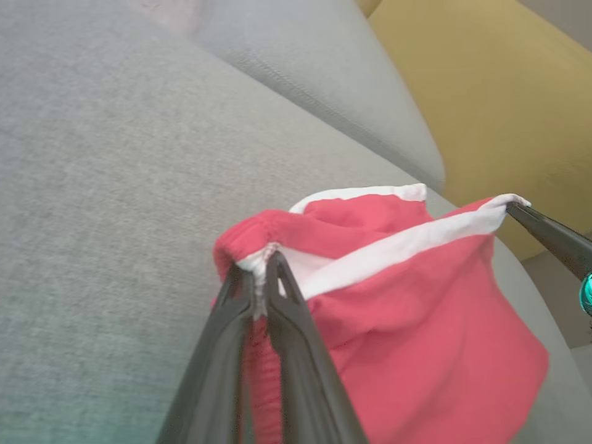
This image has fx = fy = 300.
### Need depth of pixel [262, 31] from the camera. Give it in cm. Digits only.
48.7

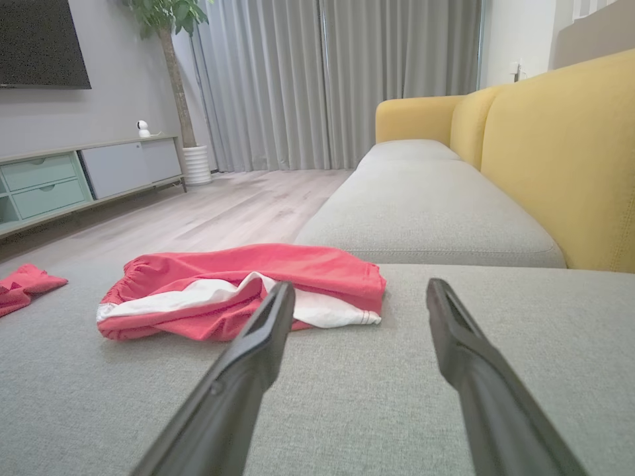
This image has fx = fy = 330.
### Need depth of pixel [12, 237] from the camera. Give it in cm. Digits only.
224.6

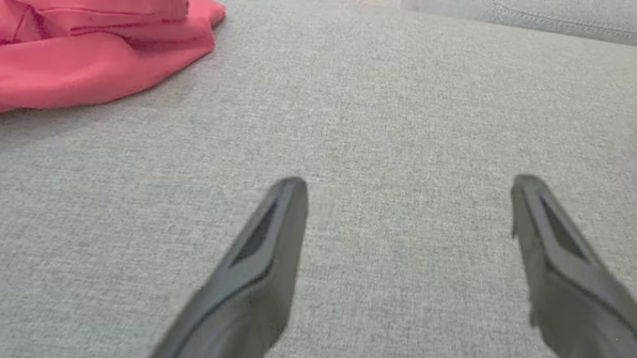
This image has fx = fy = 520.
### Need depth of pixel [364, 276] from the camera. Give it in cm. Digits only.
21.5

